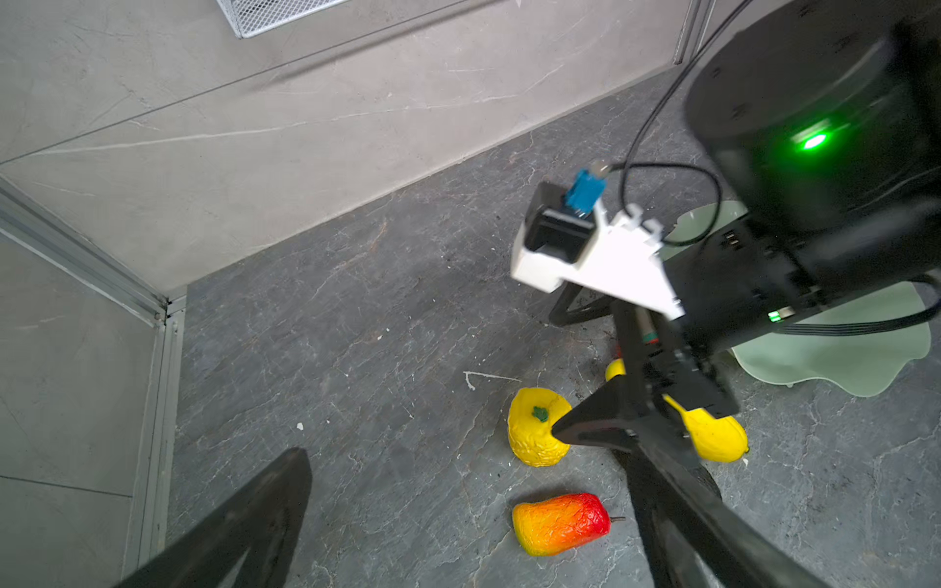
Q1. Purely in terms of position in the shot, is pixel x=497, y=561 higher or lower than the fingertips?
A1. lower

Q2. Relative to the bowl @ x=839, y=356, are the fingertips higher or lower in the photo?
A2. lower

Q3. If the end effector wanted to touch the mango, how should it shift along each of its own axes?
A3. 0.078 meters right / 0.207 meters down / 0.101 meters forward

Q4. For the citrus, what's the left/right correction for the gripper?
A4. 0.060 meters right

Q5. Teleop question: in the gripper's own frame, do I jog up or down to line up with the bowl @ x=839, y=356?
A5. down

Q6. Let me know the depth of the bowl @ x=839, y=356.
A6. around 0.335 meters

